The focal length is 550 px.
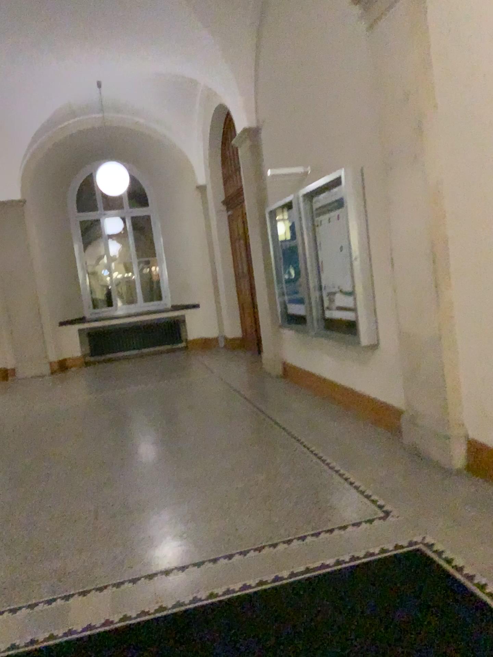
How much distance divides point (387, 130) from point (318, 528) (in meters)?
2.62

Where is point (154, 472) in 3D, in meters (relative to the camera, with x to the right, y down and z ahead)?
(-0.72, 1.19, 4.29)

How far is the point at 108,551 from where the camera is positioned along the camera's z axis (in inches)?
121

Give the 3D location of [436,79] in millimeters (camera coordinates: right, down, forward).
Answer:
(1168, -1477, 3340)

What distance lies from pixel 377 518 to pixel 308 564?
0.59 meters

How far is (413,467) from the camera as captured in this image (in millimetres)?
3783

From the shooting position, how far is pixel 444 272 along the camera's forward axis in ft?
11.5

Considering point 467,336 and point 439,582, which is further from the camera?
point 467,336

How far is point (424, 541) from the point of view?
110 inches

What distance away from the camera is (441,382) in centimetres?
363

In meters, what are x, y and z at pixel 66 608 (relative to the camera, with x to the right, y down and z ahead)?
(-0.84, 1.35, 2.57)

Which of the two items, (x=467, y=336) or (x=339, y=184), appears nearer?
(x=467, y=336)

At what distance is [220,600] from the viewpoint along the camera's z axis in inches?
97.7

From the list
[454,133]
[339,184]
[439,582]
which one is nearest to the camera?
[439,582]

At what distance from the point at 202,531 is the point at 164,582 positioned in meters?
0.52

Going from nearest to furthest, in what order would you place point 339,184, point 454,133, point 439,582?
point 439,582, point 454,133, point 339,184

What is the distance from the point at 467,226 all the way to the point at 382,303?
1.29 m

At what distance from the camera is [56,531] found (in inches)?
135

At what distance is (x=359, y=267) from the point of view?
4.70 metres

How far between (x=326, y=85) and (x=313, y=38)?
0.53m

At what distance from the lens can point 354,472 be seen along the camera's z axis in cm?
382

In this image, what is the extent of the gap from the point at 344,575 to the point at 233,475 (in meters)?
1.59
